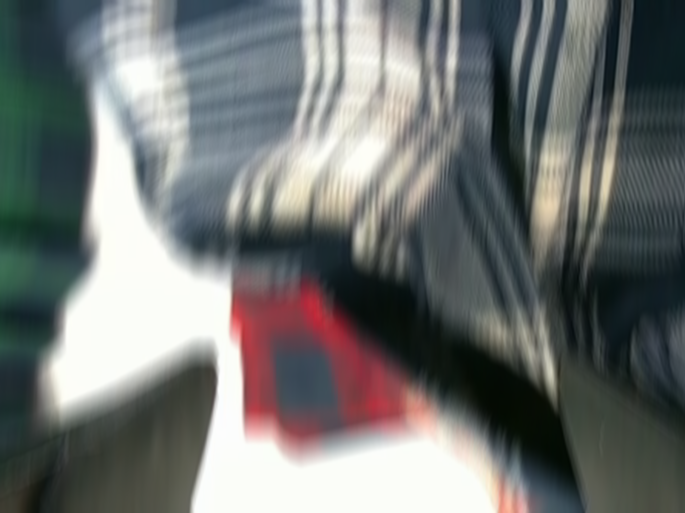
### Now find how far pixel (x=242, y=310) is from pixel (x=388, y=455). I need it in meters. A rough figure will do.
0.11 m

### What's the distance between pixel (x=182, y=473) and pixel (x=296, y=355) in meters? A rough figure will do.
0.18 m

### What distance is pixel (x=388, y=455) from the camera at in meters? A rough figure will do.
0.33 m

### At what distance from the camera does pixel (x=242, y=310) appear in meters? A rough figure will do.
0.32 m

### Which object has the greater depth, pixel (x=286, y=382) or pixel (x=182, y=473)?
pixel (x=286, y=382)

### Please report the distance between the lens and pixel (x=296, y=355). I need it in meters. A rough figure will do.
0.31 m

